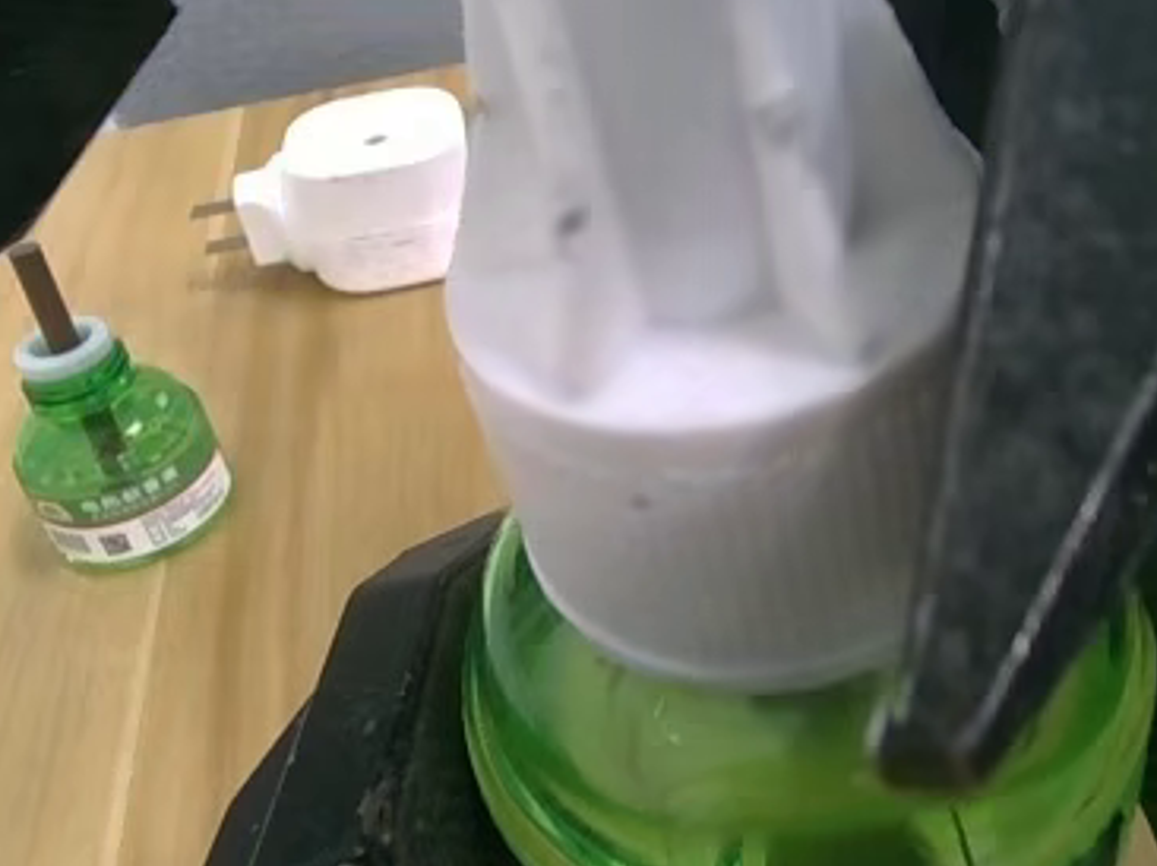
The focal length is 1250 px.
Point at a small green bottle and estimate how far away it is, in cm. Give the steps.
Location: (118, 459)
Edge pixels: (16, 444), (154, 367)
Size in pixels = √((154 − 16)² + (444 − 367)²) = 158 px
True size ≈ 3.3 cm
Depth = focal length × true size / size in pixels = 1250 × 3.3 / 158 = 26.1 cm
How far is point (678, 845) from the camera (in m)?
0.07
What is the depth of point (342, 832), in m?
0.06
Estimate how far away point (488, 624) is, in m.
0.07
